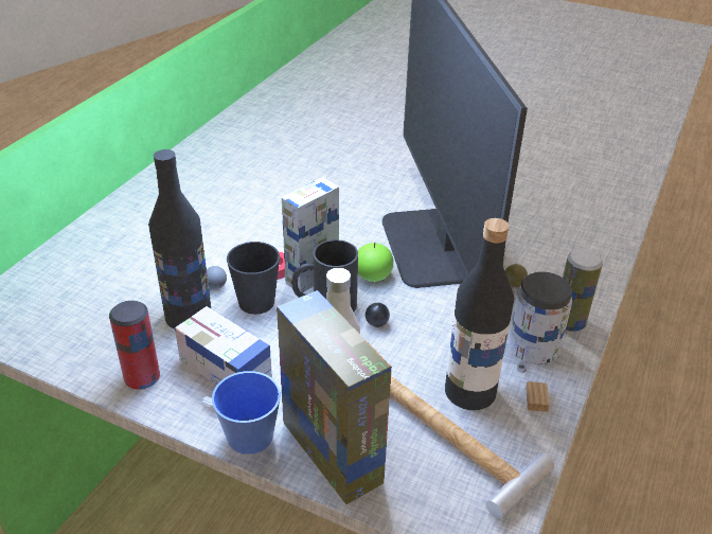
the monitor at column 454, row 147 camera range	1265 millimeters
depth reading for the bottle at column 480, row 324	1041 millimeters
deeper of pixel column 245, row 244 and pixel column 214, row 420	Pixel column 245, row 244
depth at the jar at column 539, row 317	1154 millimeters
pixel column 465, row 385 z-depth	1115 millimeters
